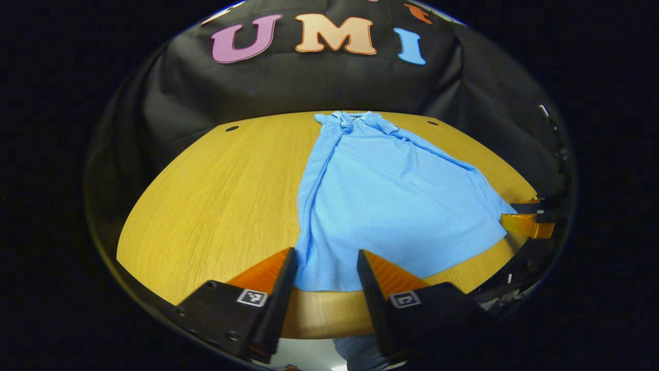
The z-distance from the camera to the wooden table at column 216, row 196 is 8.0 inches.
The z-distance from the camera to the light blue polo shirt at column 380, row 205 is 7.5 inches.
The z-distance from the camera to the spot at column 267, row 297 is 2.5 inches.
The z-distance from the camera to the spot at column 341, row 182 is 8.9 inches.
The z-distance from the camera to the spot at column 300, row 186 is 8.5 inches.
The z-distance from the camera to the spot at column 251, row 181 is 9.2 inches.
